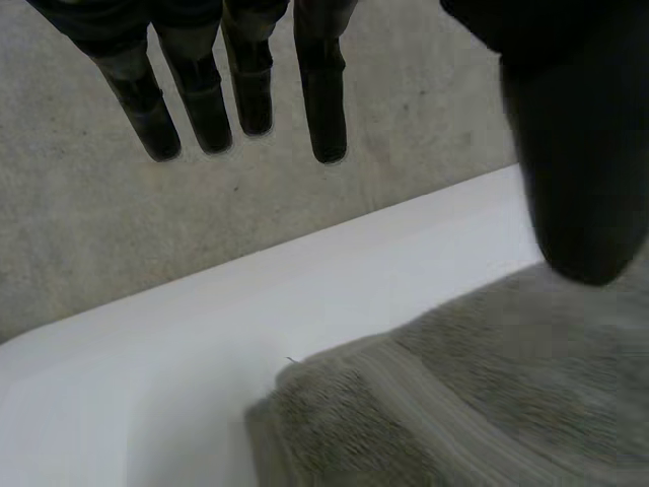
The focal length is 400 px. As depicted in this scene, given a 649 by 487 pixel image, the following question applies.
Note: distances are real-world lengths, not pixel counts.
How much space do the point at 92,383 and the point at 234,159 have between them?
1.119 feet

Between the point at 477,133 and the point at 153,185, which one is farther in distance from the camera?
the point at 477,133

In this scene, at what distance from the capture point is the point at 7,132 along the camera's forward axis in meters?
0.47

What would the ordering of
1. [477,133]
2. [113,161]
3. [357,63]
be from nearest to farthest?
[113,161], [357,63], [477,133]

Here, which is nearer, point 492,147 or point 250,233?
point 250,233

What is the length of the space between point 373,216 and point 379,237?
0.11 m

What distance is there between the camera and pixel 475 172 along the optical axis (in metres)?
0.73

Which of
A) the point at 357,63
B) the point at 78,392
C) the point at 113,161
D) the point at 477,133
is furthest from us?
the point at 477,133

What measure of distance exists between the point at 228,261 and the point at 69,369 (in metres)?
0.26

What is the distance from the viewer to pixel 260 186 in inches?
23.22

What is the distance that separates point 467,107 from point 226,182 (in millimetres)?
442

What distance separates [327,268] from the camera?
18.51 inches

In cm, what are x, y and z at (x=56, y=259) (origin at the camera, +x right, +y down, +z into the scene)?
(-34.8, 1.6, 51.1)

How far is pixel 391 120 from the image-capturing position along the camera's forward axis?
649mm

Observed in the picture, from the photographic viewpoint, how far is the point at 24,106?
466 mm

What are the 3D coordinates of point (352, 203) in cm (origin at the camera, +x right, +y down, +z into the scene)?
(4.4, -7.1, 65.2)

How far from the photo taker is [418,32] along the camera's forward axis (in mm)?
635

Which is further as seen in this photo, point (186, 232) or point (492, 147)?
point (492, 147)

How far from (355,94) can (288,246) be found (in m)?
0.26

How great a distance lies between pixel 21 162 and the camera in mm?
476

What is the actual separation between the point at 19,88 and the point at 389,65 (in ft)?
1.64

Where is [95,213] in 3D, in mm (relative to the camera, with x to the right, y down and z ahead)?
(-300, -44, 517)

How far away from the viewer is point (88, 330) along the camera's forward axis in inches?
18.11
